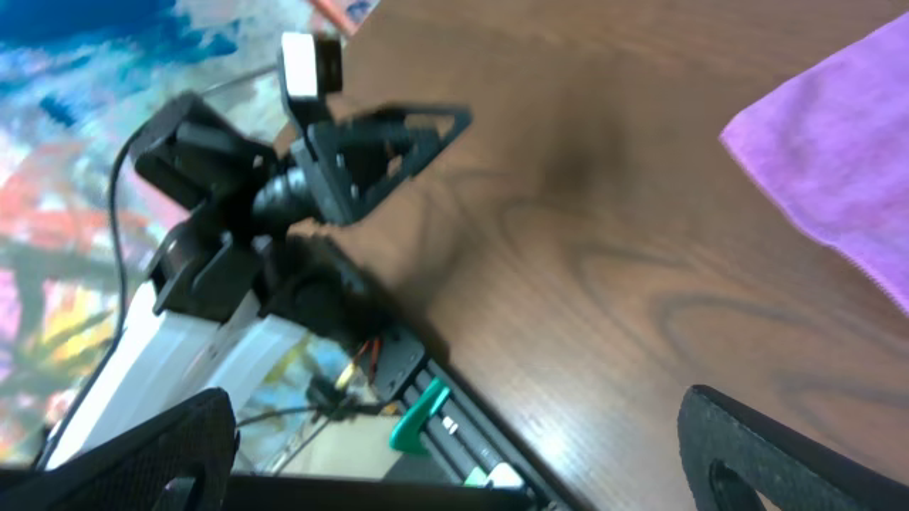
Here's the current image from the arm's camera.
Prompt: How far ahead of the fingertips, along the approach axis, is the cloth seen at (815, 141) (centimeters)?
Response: That'd be 29.3 cm.

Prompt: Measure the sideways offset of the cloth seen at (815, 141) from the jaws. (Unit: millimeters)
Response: 285 mm right to line up with the cloth seen at (815, 141).

